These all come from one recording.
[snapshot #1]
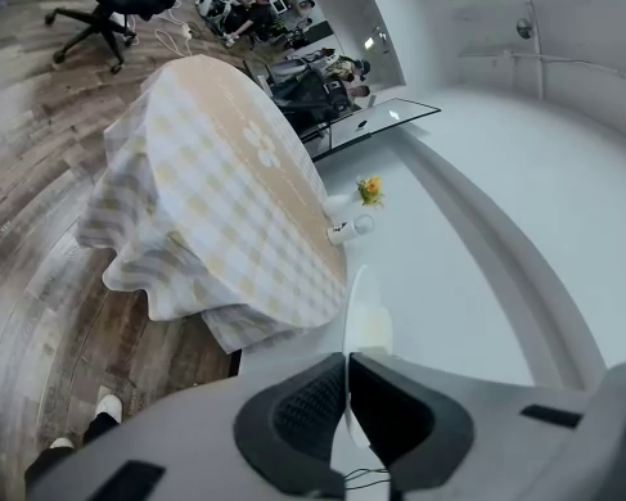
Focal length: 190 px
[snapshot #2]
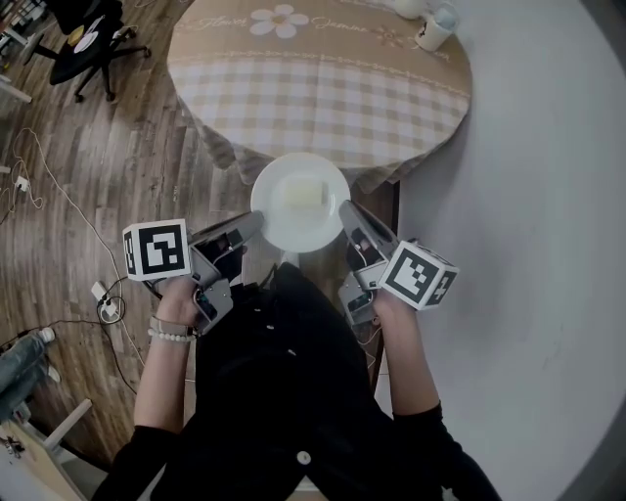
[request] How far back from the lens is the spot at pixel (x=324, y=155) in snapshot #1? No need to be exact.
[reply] About 140cm from the camera.
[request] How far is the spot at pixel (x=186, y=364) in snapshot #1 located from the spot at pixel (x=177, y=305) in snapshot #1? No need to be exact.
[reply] Just about 70cm.
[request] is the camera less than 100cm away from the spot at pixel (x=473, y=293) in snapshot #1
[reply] Yes.
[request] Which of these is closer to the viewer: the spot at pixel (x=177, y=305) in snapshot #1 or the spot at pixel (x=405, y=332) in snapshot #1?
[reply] The spot at pixel (x=177, y=305) in snapshot #1, I think.
